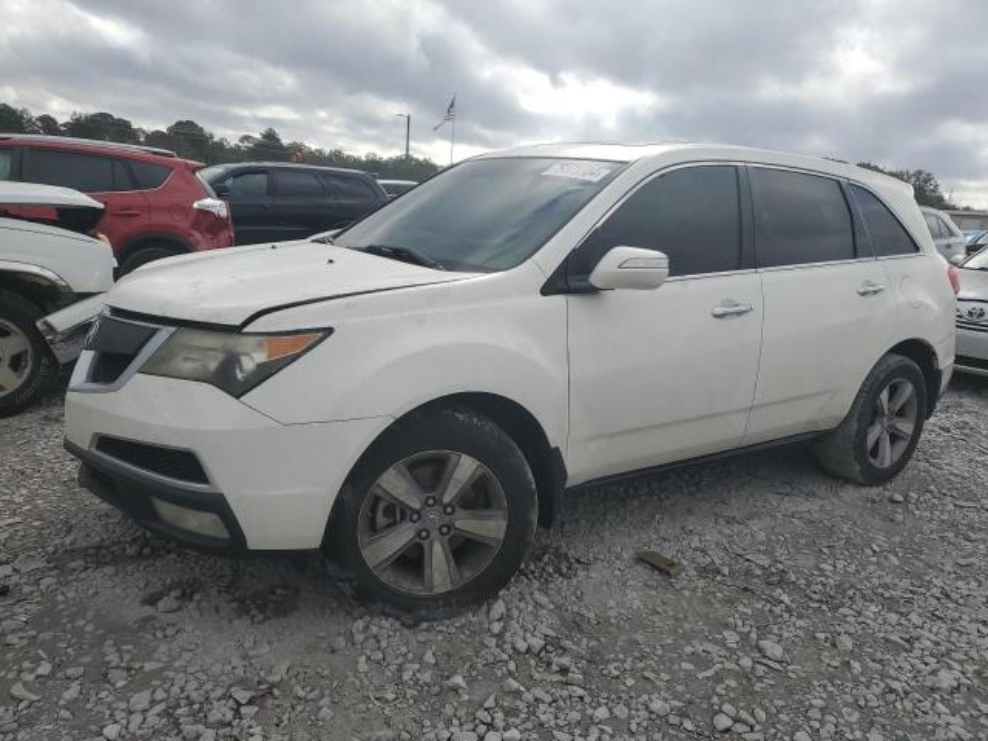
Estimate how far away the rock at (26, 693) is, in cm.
220.6
